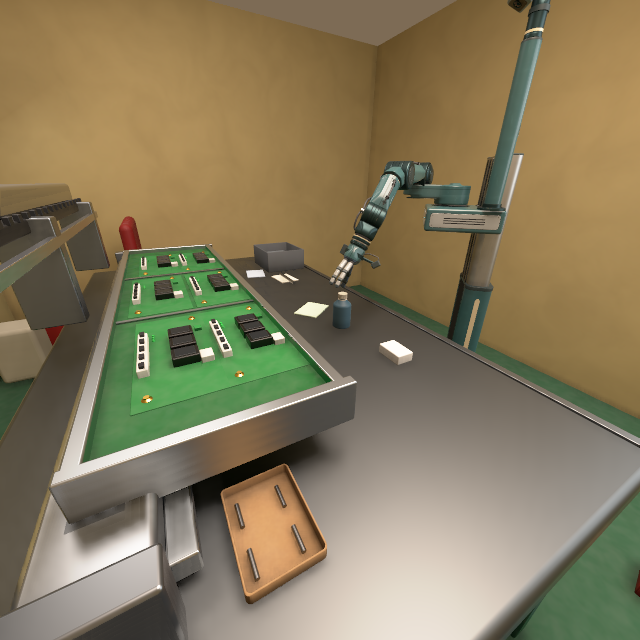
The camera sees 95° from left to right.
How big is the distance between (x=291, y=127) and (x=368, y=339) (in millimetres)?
2762

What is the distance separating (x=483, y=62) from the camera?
85.01 inches

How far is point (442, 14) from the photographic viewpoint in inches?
92.78

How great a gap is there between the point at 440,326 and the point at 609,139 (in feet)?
5.619

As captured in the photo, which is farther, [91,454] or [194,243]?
[194,243]

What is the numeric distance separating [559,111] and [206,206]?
2.771m

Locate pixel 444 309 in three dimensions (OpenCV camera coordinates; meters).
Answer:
(1.229, -0.104, 2.897)

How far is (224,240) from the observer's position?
300.7cm

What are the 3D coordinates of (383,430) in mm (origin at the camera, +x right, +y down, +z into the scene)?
(141, 245, 650)

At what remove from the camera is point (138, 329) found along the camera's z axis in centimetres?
74.7

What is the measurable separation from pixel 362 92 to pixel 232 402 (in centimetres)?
369.0

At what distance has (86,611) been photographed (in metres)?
0.267

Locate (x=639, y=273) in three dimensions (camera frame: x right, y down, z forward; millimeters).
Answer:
(1806, -263, 1659)

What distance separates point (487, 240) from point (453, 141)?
6.178 feet

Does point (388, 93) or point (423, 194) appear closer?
point (423, 194)

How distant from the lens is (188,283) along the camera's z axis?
108.7cm

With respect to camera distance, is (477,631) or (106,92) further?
(106,92)

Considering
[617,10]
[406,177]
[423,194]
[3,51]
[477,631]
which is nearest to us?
[477,631]

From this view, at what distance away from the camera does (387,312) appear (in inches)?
49.07

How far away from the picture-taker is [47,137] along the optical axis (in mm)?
2151

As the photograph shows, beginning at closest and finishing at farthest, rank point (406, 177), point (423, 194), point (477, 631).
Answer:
point (477, 631) → point (406, 177) → point (423, 194)

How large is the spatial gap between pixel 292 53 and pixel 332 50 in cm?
43.0

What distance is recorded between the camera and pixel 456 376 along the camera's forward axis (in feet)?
2.743
